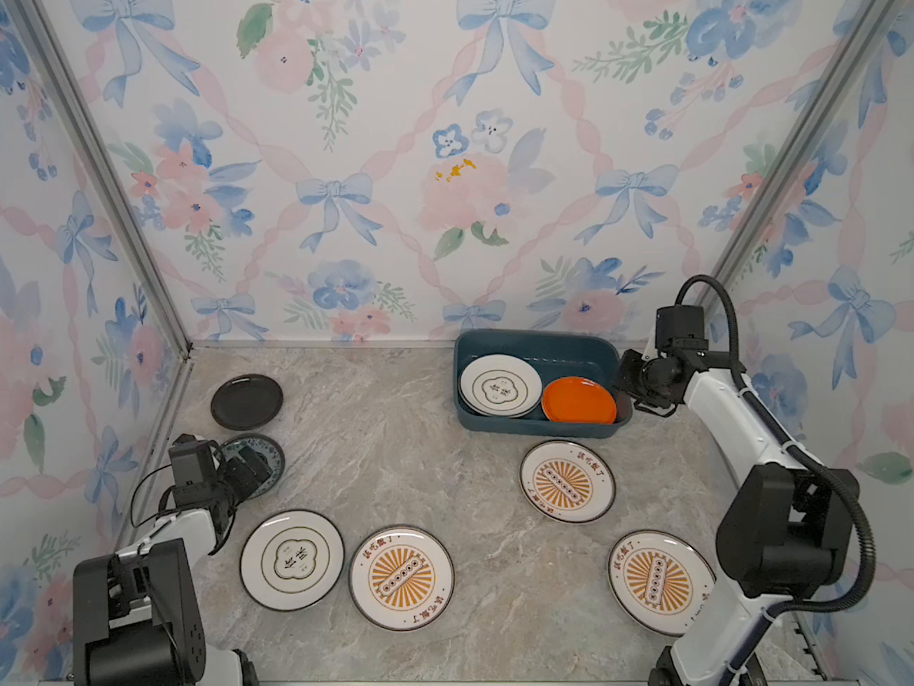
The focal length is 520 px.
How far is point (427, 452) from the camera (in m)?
1.050
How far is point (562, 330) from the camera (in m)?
1.241
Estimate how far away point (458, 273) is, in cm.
112.4
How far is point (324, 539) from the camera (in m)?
0.920
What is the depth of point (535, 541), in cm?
93.0
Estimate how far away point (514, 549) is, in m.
0.920
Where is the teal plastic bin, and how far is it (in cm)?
(552, 353), 116.1 cm
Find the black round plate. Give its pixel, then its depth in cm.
(249, 400), 111.4 cm
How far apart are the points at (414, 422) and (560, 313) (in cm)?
43.6
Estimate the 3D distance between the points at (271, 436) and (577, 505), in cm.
61.3
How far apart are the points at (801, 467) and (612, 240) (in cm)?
67.7
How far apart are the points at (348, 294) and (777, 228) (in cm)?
84.3
